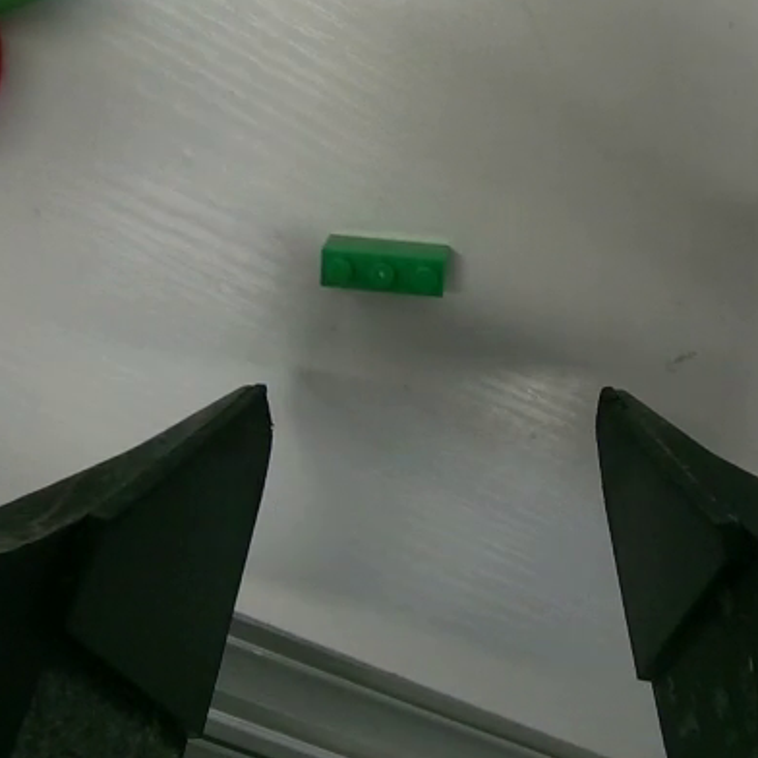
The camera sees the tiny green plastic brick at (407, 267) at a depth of 14 centimetres.
